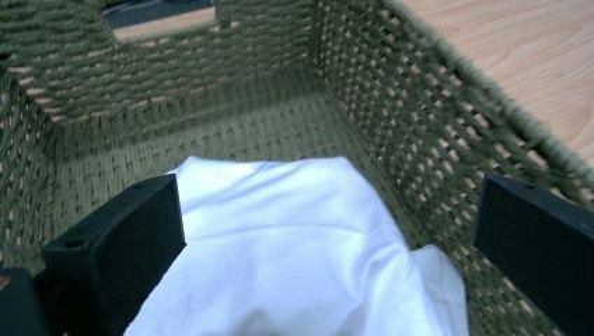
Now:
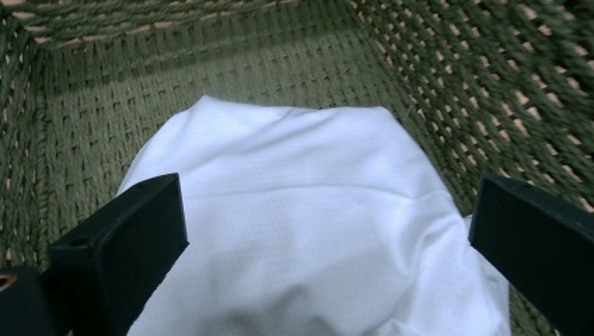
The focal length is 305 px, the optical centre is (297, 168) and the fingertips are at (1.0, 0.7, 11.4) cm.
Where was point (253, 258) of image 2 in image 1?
[222, 289]
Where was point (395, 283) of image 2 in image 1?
[345, 305]
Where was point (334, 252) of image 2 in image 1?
[291, 281]
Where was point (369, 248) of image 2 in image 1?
[321, 276]
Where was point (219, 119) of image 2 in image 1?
[202, 175]
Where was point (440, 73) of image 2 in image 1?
[387, 126]
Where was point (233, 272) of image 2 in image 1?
[204, 301]
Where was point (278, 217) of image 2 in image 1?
[244, 254]
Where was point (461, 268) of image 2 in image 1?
[405, 290]
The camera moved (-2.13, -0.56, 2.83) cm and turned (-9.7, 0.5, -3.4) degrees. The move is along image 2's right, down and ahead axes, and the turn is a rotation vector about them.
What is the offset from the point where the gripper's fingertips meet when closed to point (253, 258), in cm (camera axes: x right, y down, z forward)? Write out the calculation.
In image 1: (222, 289)
Lens distortion: small
With the camera's turn undone = (222, 289) rotated by (9.7, -0.5, 3.4) degrees = (218, 228)
Disparity in x = 218 − 253 = -35 px
Pixels from centre = 218 − 297 = -79 px
Depth = (focal length × move right − pixels from centre × move ahead) ÷ disparity = (305 × (-2.13) − (-79) × 2.83) ÷ (-35) = (-649.65 − (-223.57)) ÷ (-35) = -426.08 ÷ (-35) = 12.2 cm
Right of the camera = (x − centre x) × depth ÷ focal length = (253 − 297) × 12.2 ÷ 305 = -1.8 cm
Down from the camera = (y − centre y) × depth ÷ focal length = (258 − 168) × 12.2 ÷ 305 = 3.6 cm
Offset = (right, down, depth) − fingertips = (-1.8, 3.6, 12.2) − (1.0, 0.7, 11.4) = (-2.8, 2.9, 0.8) cm
If I closed now, would that point be between the fingertips? no
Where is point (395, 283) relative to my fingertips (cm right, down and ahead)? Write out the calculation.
In image 1: (345, 305)
Lens distortion: small
With the camera's turn undone = (345, 305) rotated by (9.7, -0.5, 3.4) degrees = (333, 249)
Disparity in x = 333 − 395 = -62 px
Pixels from centre = 333 − 297 = 36 px
Depth = (focal length × move right − pixels from centre × move ahead) ÷ disparity = (305 × (-2.13) − 36 × 2.83) ÷ (-62) = (-649.65 − 101.88) ÷ (-62) = -751.53 ÷ (-62) = 12.1 cm
Right of the camera = (x − centre x) × depth ÷ focal length = (395 − 297) × 12.1 ÷ 305 = 3.9 cm
Down from the camera = (y − centre y) × depth ÷ focal length = (283 − 168) × 12.1 ÷ 305 = 4.6 cm
Offset = (right, down, depth) − fingertips = (3.9, 4.6, 12.1) − (1.0, 0.7, 11.4) = (2.9, 3.9, 0.7) cm
If I closed now, would that point be between the fingertips? no
